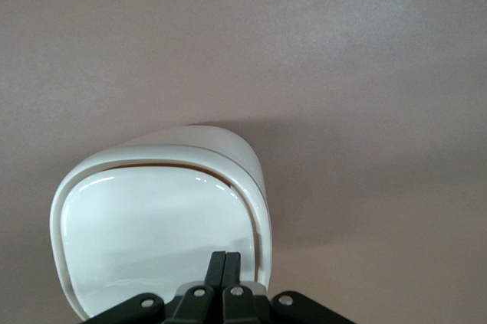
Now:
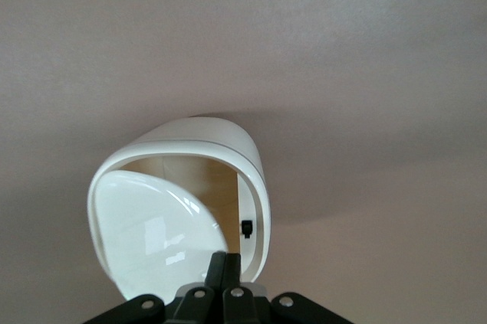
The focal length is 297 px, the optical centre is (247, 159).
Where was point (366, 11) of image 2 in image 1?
[382, 8]
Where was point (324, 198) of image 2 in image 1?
[337, 219]
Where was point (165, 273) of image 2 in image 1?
hidden
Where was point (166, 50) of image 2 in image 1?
[160, 52]
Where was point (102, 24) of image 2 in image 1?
[91, 25]
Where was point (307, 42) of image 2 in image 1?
[315, 43]
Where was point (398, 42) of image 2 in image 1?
[418, 42]
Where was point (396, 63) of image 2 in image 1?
[416, 66]
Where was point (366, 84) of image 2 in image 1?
[383, 90]
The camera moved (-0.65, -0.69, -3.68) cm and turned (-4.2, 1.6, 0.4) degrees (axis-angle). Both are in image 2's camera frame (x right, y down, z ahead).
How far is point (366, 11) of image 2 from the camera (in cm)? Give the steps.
In image 1: (382, 8)
Lens distortion: small
With the camera's turn undone = (382, 8) rotated by (4.2, -1.6, -0.4) degrees = (376, -19)
Parallax in y = -19 - 11 = -30 px
Pixels from centre = -19 - 159 = -178 px
Depth = (focal length · move down - pixels from centre · move ahead) / parallax = (297 · (-0.69) - (-178) · (-3.68)) / (-30) = (-204.93 - 655.04) / (-30) = -859.97 / (-30) = 28.7 cm
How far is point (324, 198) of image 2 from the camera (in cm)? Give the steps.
In image 1: (337, 219)
Lens distortion: small
With the camera's turn undone = (337, 219) rotated by (4.2, -1.6, -0.4) degrees = (327, 196)
Parallax in x = 327 - 324 = 3 px, too small to triangulate
Depth ≈ 34.8 cm
